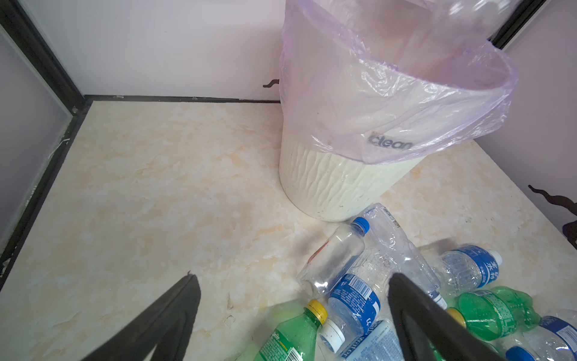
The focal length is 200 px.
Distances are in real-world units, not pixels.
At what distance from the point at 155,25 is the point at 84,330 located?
511 mm

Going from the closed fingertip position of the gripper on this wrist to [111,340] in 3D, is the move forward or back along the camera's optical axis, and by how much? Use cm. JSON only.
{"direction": "back", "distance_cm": 3.4}

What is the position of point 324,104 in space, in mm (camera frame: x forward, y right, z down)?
(207, 33, -64)

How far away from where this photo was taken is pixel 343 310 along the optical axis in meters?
0.281

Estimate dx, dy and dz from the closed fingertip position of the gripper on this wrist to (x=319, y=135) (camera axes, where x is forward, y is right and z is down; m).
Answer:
(0.148, 0.033, -0.091)

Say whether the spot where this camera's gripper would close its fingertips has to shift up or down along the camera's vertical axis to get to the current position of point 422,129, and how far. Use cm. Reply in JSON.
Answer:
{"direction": "up", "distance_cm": 9.0}

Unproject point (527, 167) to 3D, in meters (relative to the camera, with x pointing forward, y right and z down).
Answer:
(0.621, 0.725, -0.010)

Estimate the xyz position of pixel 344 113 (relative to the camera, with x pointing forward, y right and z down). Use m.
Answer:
(0.198, 0.051, -0.053)

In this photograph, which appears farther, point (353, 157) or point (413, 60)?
point (413, 60)

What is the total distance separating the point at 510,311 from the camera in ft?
1.031

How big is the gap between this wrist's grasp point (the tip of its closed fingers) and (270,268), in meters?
0.270

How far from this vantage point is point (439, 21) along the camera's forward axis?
1.005ft

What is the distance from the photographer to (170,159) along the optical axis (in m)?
0.423

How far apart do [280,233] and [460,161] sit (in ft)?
1.919

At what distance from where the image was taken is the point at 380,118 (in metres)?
0.190

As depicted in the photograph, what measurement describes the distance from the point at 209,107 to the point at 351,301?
51.2 centimetres

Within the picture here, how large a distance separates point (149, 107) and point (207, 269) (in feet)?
1.310

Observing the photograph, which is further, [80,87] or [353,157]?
[80,87]

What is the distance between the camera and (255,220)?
383 mm

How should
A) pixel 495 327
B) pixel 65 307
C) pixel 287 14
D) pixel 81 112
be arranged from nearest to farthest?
pixel 287 14 < pixel 65 307 < pixel 495 327 < pixel 81 112

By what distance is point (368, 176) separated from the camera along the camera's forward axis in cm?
27.1

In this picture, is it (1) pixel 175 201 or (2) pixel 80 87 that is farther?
(2) pixel 80 87

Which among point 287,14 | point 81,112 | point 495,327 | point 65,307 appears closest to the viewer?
point 287,14

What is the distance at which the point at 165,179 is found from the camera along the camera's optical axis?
1.298 feet

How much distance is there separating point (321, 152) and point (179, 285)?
0.212 metres

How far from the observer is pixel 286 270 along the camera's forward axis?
0.345 m

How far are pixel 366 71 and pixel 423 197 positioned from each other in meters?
0.445
